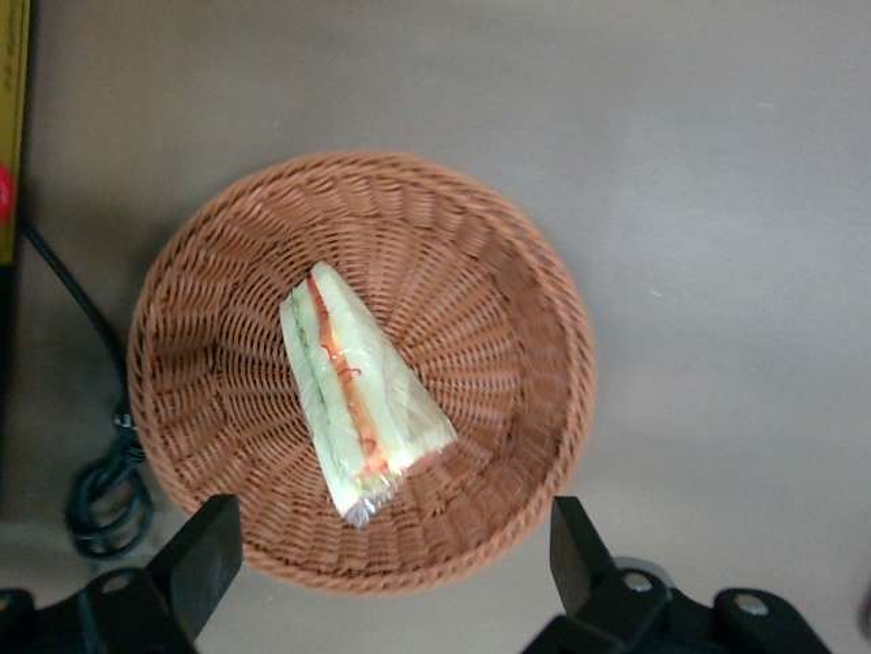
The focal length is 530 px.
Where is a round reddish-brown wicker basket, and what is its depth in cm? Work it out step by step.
Pixel: (517, 288)
Edge pixels: (129, 372), (595, 372)
Apparent size = 595 - 129 = 466 px
Physical size ~ 28.9 cm
Depth = focal length * physical size / apparent size = 530 * 28.9 / 466 = 32.9 cm
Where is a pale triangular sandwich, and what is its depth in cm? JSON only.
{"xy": [358, 399], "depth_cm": 28.3}
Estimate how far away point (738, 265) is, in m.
0.372
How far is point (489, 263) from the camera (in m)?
0.351
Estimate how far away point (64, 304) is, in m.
0.371
